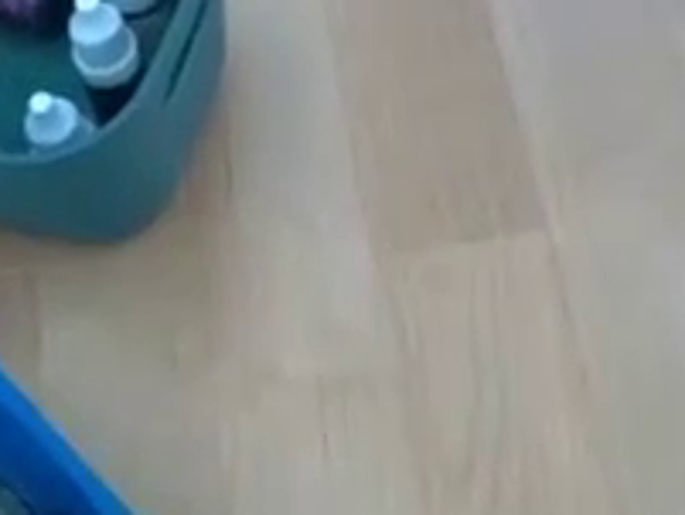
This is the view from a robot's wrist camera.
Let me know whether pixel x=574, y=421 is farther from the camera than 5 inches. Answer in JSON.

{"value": true}

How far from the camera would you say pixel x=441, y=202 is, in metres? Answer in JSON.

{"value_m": 0.312}

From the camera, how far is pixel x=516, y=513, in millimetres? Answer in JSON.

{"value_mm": 270}

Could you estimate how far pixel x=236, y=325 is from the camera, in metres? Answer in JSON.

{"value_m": 0.299}

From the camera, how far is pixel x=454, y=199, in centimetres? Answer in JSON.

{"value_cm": 31.2}

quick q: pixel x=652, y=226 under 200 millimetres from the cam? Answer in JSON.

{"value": false}

